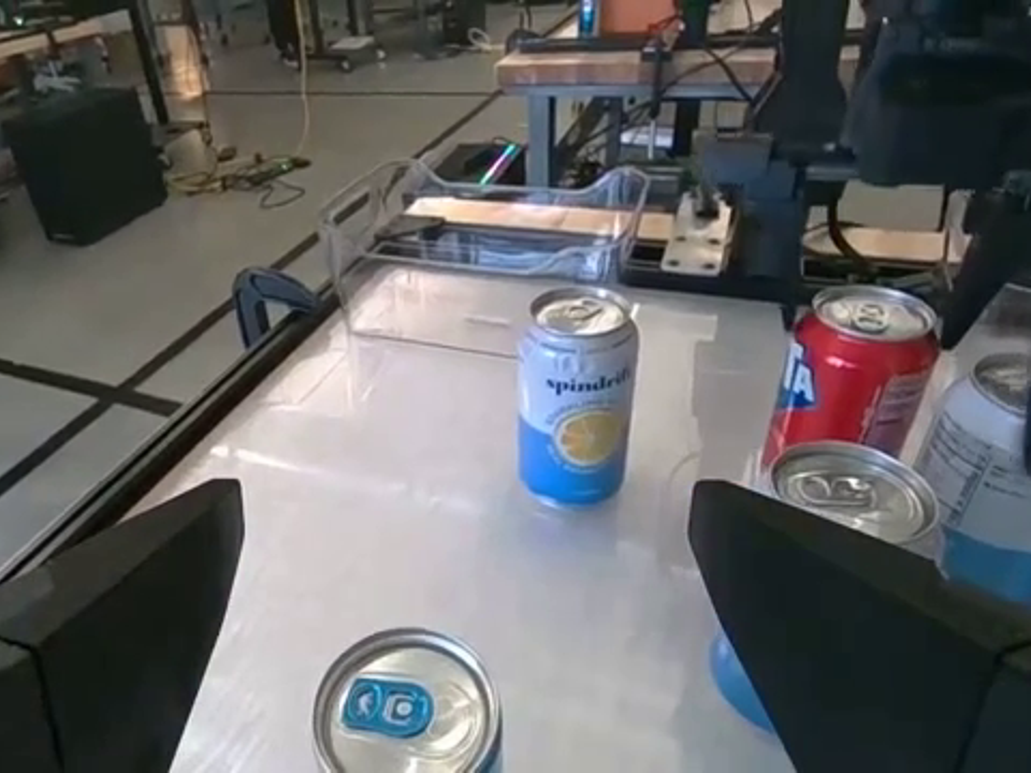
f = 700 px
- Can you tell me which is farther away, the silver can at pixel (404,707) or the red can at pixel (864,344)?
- The red can
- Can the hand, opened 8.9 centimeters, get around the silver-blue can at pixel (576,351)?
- Yes
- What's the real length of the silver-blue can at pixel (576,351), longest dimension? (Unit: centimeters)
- 13 centimeters
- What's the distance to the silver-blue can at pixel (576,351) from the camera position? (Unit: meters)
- 0.37 meters
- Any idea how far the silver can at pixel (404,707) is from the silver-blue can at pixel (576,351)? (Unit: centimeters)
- 22 centimeters
